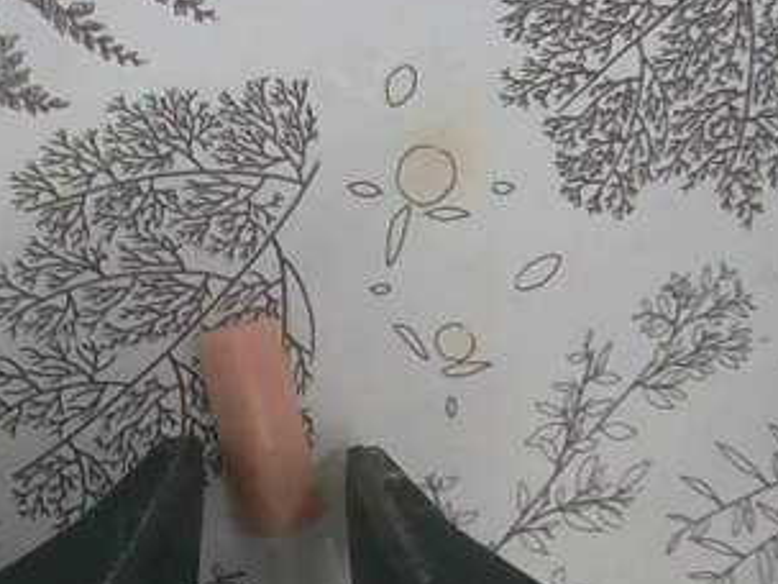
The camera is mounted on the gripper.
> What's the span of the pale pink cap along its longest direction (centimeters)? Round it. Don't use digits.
three centimetres
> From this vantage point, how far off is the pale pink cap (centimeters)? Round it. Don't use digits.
fifteen centimetres
